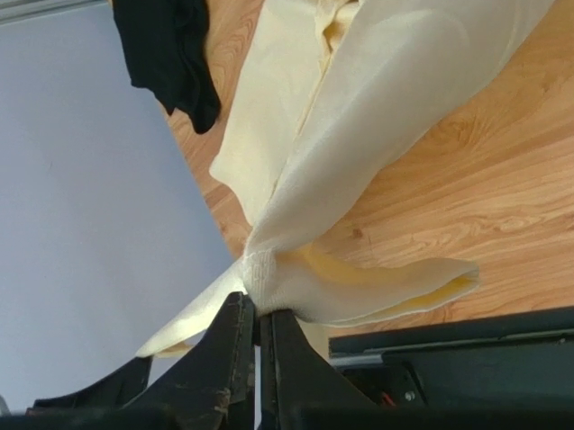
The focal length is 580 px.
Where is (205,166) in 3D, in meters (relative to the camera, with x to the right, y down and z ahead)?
(-0.129, -0.075, 0.909)

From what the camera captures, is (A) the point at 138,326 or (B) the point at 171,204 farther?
(B) the point at 171,204

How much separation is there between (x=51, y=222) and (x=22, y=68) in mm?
271

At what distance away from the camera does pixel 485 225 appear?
1.630ft

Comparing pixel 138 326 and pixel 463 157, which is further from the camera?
pixel 138 326

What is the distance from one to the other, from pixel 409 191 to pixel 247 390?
1.614 ft

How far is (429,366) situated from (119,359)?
51.0cm

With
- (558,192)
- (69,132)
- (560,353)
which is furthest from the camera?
(69,132)

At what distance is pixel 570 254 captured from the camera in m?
0.441

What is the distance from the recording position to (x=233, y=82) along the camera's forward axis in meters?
0.742

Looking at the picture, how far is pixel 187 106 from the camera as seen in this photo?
0.816 meters

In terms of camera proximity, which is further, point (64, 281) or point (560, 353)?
point (64, 281)

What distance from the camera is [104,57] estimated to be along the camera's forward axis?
3.371 feet

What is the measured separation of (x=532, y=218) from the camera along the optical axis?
0.458m

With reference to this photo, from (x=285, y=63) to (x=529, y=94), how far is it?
276 mm

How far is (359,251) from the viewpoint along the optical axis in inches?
26.02

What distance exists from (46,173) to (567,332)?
79.1cm

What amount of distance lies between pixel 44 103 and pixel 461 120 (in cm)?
74.2

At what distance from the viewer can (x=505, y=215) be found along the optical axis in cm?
47.8

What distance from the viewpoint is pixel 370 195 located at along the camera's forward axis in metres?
0.605

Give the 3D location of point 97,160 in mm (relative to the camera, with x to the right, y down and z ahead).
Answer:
(-322, -92, 977)

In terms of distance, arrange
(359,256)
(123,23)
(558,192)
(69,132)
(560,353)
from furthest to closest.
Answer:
(69,132) > (123,23) > (359,256) > (560,353) > (558,192)

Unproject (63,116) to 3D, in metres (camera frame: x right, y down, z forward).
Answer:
(-0.380, -0.167, 0.972)
